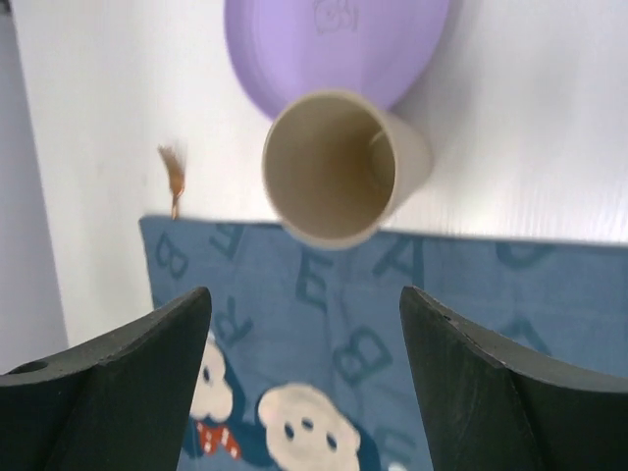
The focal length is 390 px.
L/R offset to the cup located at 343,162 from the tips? right 27 mm
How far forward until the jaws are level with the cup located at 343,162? 156 mm
